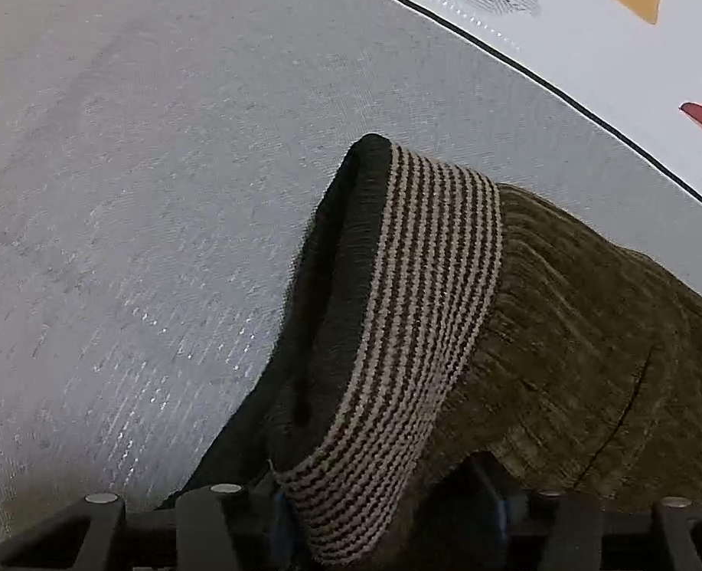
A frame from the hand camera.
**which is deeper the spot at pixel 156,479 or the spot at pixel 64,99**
spot at pixel 64,99

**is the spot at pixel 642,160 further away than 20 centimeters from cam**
yes

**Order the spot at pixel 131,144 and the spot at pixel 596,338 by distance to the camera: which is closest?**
spot at pixel 596,338

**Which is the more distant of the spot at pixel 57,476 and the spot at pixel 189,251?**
spot at pixel 189,251

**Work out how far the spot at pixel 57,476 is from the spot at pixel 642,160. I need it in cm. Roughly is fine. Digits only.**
31

